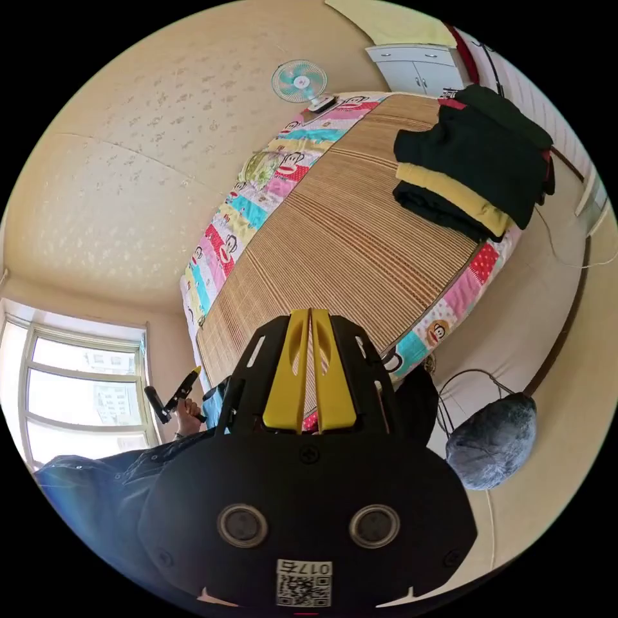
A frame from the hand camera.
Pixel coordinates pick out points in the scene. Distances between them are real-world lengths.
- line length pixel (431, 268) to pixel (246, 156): 168.2cm
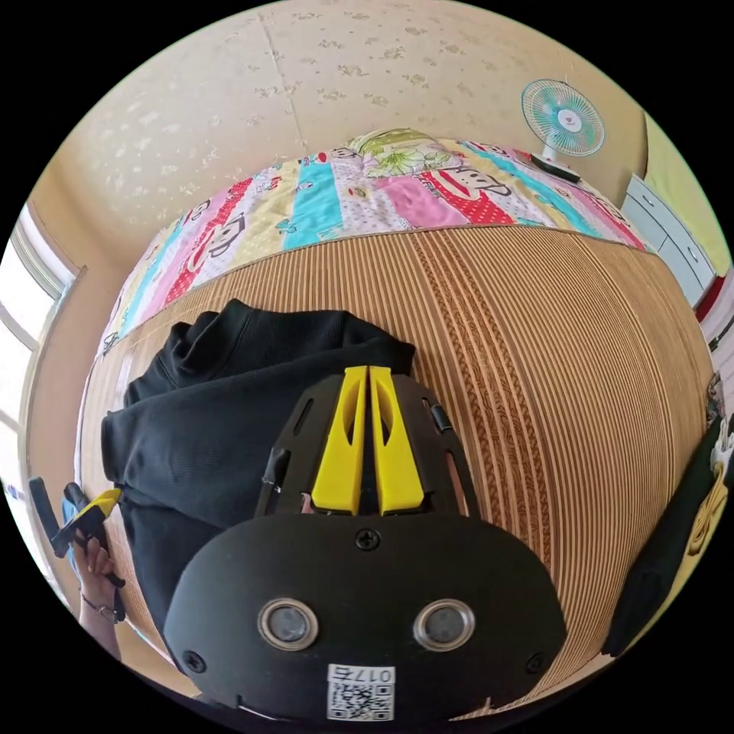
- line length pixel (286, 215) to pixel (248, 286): 25.6cm
